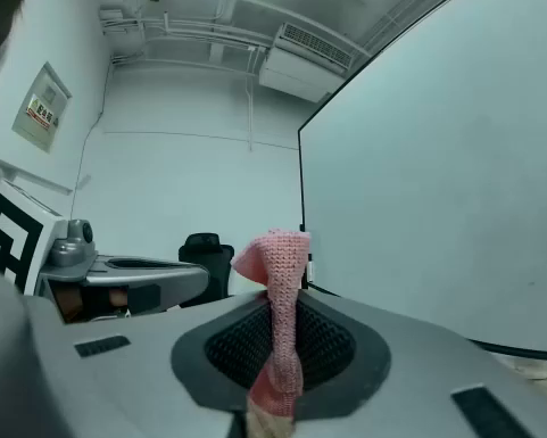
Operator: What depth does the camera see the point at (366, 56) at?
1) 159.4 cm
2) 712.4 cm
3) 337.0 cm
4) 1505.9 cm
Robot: 1
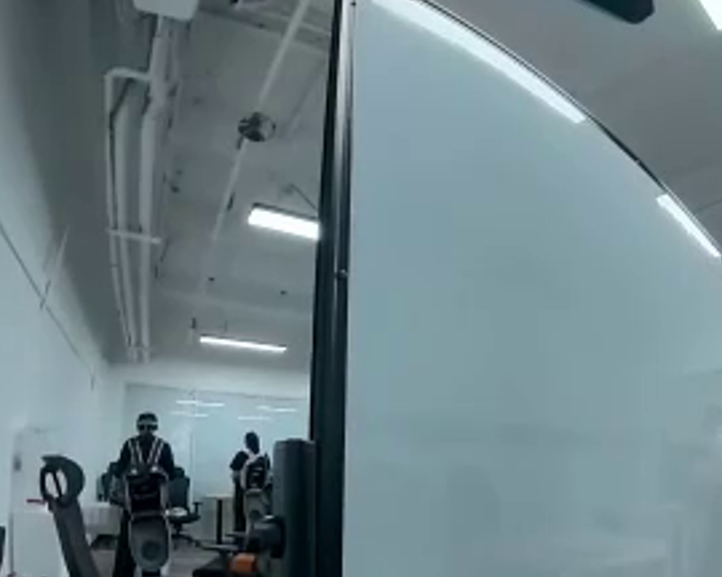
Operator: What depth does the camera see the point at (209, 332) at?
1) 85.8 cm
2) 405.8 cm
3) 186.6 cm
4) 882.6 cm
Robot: 2
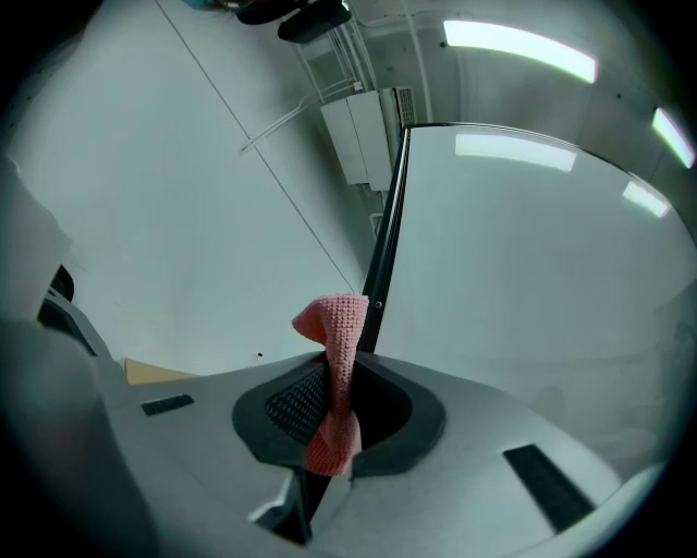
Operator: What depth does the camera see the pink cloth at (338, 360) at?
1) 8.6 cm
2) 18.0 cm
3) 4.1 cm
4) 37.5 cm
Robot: 1
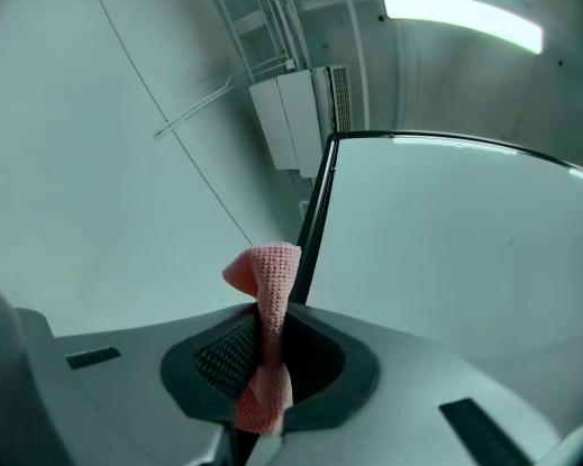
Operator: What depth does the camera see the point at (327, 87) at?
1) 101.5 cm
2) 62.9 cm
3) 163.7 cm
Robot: 1
